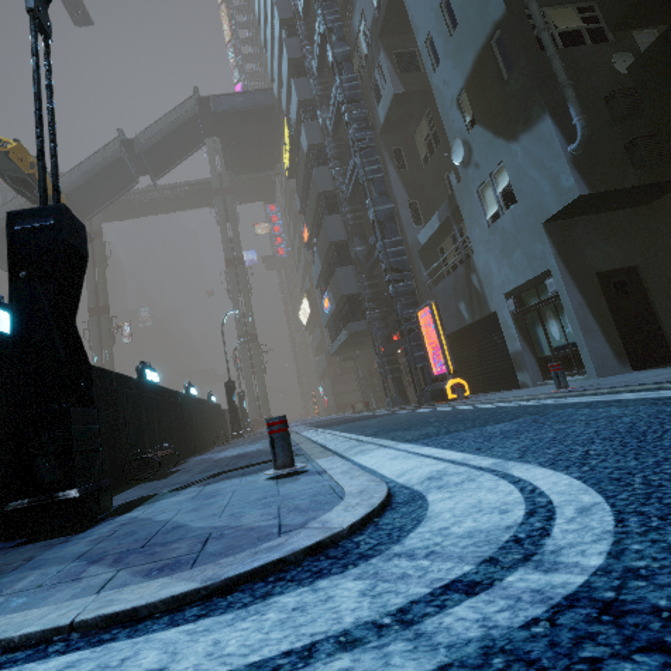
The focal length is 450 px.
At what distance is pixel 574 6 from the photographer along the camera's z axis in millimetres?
11604

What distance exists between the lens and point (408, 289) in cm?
1795

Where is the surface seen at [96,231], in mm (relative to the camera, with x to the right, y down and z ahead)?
(-27381, -11888, 48316)

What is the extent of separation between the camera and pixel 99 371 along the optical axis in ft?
24.2

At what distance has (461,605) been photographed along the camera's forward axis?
1.33 m

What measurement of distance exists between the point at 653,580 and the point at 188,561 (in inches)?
72.9

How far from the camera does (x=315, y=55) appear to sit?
23.7m

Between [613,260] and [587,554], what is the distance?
12432mm

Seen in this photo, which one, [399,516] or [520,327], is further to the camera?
[520,327]

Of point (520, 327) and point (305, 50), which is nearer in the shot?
point (520, 327)

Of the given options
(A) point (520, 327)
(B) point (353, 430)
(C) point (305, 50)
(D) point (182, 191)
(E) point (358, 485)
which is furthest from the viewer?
(D) point (182, 191)

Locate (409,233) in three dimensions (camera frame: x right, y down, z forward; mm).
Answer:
(3386, -4871, 21232)

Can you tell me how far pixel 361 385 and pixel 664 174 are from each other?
95.8ft

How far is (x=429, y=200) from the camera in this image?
21591mm

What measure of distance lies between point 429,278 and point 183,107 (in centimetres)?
2806

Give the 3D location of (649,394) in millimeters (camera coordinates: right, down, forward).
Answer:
(3812, 678, 6032)

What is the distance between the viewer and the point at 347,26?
24.9m

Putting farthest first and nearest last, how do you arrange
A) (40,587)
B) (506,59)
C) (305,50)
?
(305,50)
(506,59)
(40,587)

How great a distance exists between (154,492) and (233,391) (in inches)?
737

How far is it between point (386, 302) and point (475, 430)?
739 inches

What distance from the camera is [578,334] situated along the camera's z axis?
38.1 feet

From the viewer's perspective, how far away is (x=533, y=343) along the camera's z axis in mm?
14100

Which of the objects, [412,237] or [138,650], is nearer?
[138,650]
